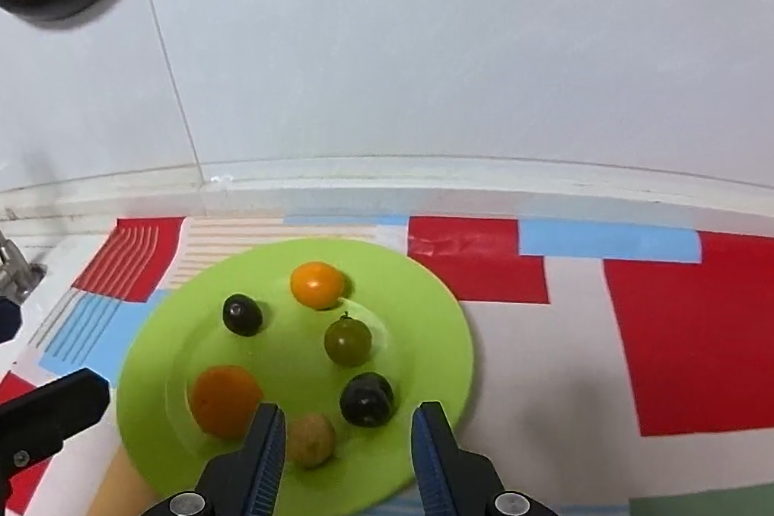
Of the sink faucet at (13, 276) and the green plate, which is a longer way from the camera? Answer: The sink faucet.
open gripper how much for the smaller orange at (317, 283) (inches)? Answer: 1.4 inches.
